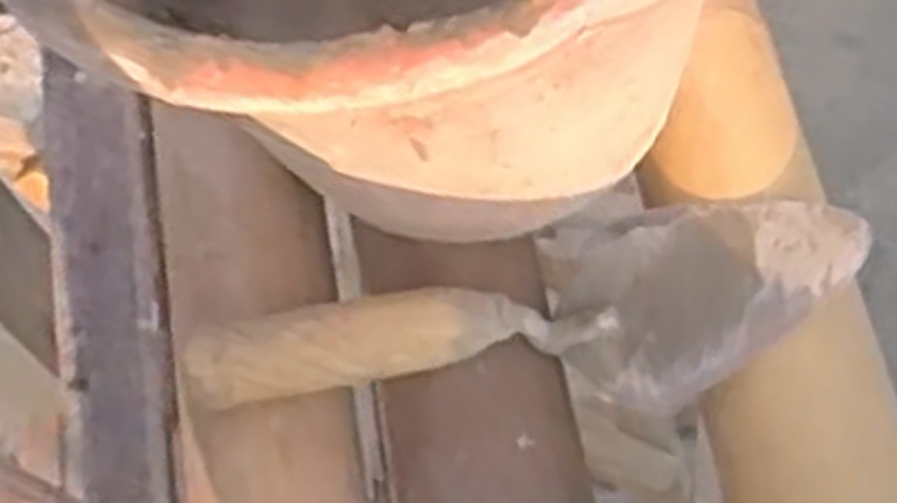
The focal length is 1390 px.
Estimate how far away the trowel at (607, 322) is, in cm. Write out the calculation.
Edges: (209, 409), (867, 231)
Actual size ≈ 28.0 cm
Apparent size = sqrt((867 - 209)^2 + (409 - 231)^2) = 682 px
Distance from the camera = focal length * actual size / apparent size = 1390 * 28.0 / 682 = 57.1 cm
